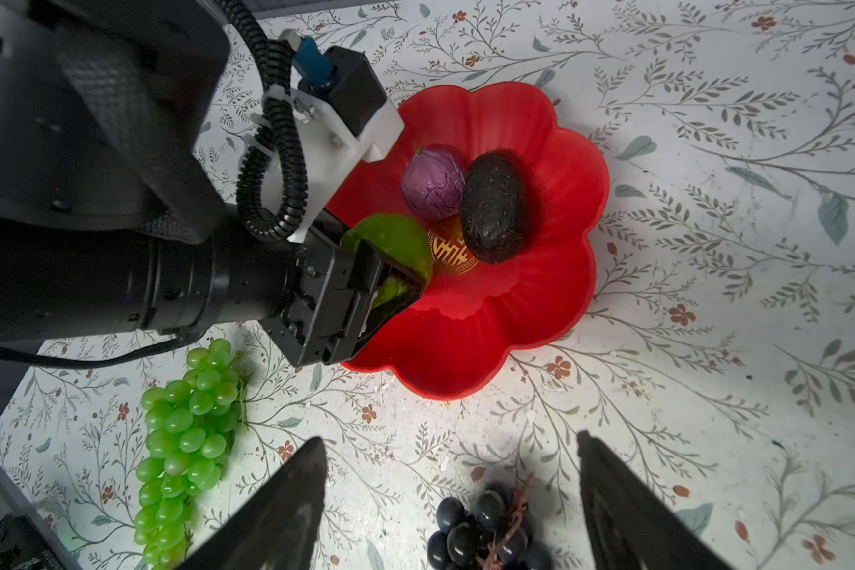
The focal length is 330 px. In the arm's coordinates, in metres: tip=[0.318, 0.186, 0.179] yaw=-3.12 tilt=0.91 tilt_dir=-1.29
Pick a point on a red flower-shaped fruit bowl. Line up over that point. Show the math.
Red flower-shaped fruit bowl: pixel (493, 310)
Where the gripper would land: (526, 432)
Gap right in the picture ≈ -0.017 m
Gap up in the picture ≈ 0.084 m
Picture right, in the arm's axes = (cos(yaw), sin(yaw)) = (cos(-3.12), sin(-3.12)) = (-1.000, -0.022)
Picture up, in the arm's axes = (-sin(yaw), cos(yaw)) = (0.022, -1.000)
Move = gap right * picture right + gap up * picture up = -0.017 * (-1.000, -0.022) + 0.084 * (0.022, -1.000) = (0.019, -0.084) m
Target = tip + move = (0.318, 0.186) + (0.019, -0.084) = (0.337, 0.102) m
Distance to move = sqrt(0.019^2 + (-0.084)^2) = 0.086 m
Lined up to begin with (within 0.02 m)? 0.086 >= 0.02, so no
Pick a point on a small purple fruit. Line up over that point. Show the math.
Small purple fruit: pixel (434, 178)
Where the gripper would land: (526, 432)
Gap right in the picture ≈ -0.051 m
Gap up in the picture ≈ 0.181 m
Picture right, in the arm's axes = (cos(yaw), sin(yaw)) = (cos(-3.12), sin(-3.12)) = (-1.000, -0.022)
Picture up, in the arm's axes = (-sin(yaw), cos(yaw)) = (0.022, -1.000)
Move = gap right * picture right + gap up * picture up = -0.051 * (-1.000, -0.022) + 0.181 * (0.022, -1.000) = (0.055, -0.180) m
Target = tip + move = (0.318, 0.186) + (0.055, -0.180) = (0.373, 0.006) m
Distance to move = sqrt(0.055^2 + (-0.180)^2) = 0.188 m
Lined up to begin with (within 0.02 m)? 0.188 >= 0.02, so no
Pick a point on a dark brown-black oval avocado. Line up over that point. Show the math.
Dark brown-black oval avocado: pixel (493, 210)
Where the gripper would land: (526, 432)
Gap right in the picture ≈ -0.004 m
Gap up in the picture ≈ 0.141 m
Picture right, in the arm's axes = (cos(yaw), sin(yaw)) = (cos(-3.12), sin(-3.12)) = (-1.000, -0.022)
Picture up, in the arm's axes = (-sin(yaw), cos(yaw)) = (0.022, -1.000)
Move = gap right * picture right + gap up * picture up = -0.004 * (-1.000, -0.022) + 0.141 * (0.022, -1.000) = (0.007, -0.141) m
Target = tip + move = (0.318, 0.186) + (0.007, -0.141) = (0.325, 0.045) m
Distance to move = sqrt(0.007^2 + (-0.141)^2) = 0.141 m
Lined up to begin with (within 0.02 m)? 0.141 >= 0.02, so no
